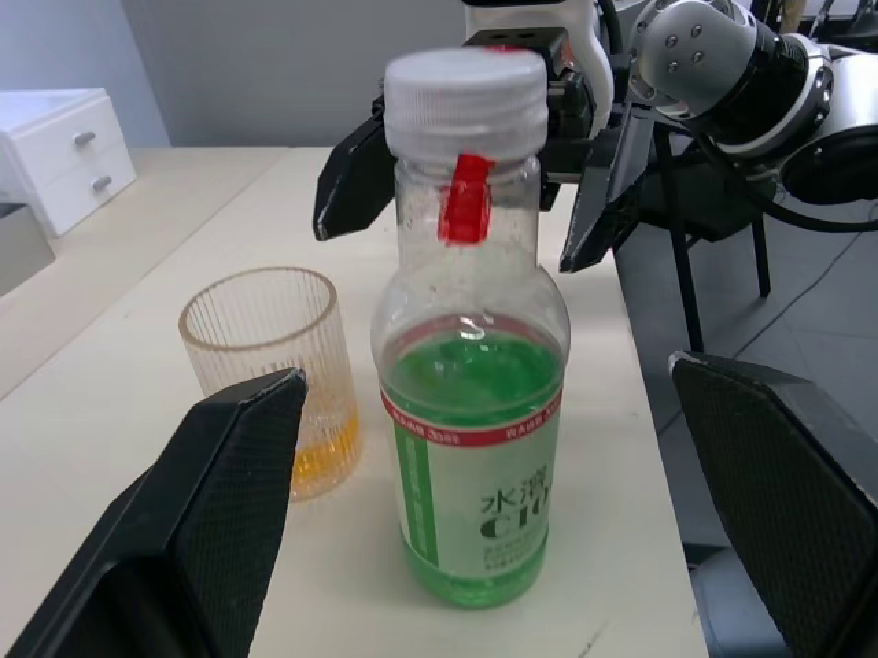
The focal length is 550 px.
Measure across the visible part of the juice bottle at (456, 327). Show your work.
Actual size ≈ 6.2 cm
Opposite edges: (372, 327), (568, 327)
Apparent size = 568 - 372 = 196 px
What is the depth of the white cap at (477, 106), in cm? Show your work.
Actual size ≈ 3.8 cm
Opposite edges: (386, 106), (546, 106)
Apparent size = 546 - 386 = 160 px
Distance = focal length · actual size / apparent size = 550 · 3.8 / 160 = 13.1 cm
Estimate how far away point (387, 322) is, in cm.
16.8
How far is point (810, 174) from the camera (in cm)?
28.8
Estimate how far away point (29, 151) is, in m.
0.500
